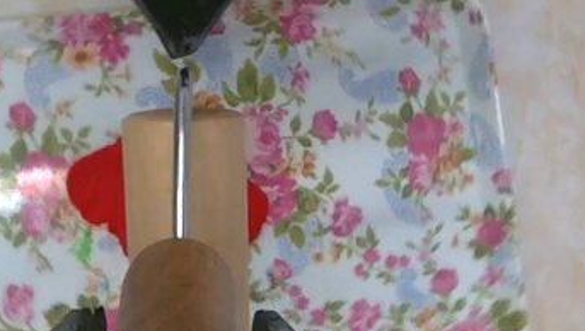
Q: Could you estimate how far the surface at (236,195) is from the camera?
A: The surface at (236,195) is at a depth of 224 mm.
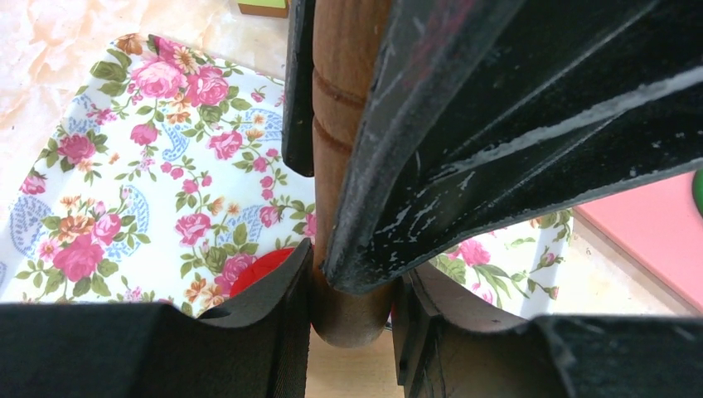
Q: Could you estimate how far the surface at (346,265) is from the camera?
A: The surface at (346,265) is at a depth of 69 mm.
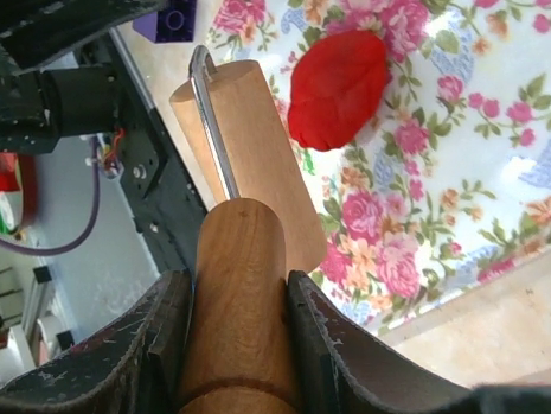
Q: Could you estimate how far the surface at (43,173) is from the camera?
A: The surface at (43,173) is at a depth of 756 mm.
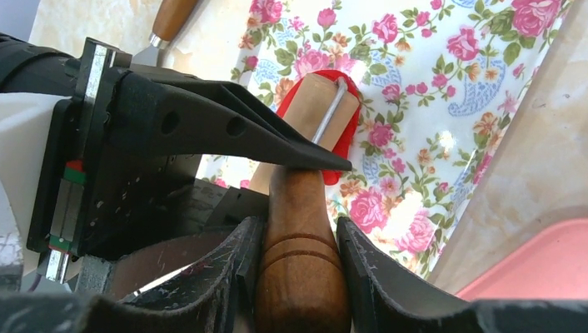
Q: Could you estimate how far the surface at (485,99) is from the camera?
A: The surface at (485,99) is at a depth of 213 mm.
